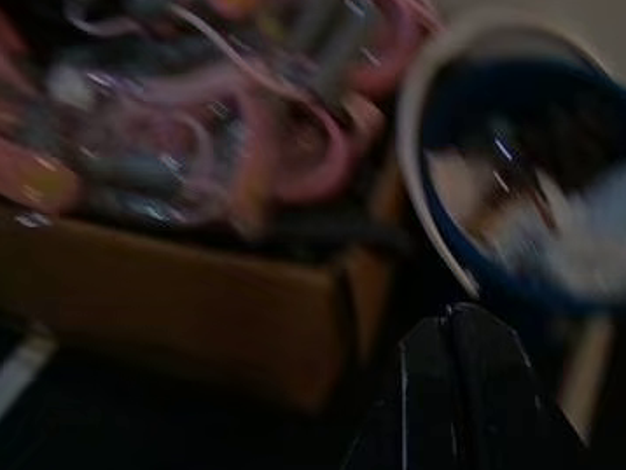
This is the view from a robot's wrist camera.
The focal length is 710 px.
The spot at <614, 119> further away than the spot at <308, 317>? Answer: Yes.
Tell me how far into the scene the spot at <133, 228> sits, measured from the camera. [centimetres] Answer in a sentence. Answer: The spot at <133, 228> has a depth from the camera of 59.0 cm.
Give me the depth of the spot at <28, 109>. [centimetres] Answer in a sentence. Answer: Measured from the camera, the spot at <28, 109> is 59.7 cm away.
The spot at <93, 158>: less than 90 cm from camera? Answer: Yes.
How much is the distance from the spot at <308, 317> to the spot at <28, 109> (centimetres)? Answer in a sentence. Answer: distance from the spot at <308, 317> to the spot at <28, 109> is roughly 28.0 cm
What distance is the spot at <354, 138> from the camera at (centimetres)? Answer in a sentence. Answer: Looking through the camera, the spot at <354, 138> is about 62.5 cm away.
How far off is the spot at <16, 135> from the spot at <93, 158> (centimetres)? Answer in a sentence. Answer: The spot at <93, 158> and the spot at <16, 135> are 5.7 cm apart.
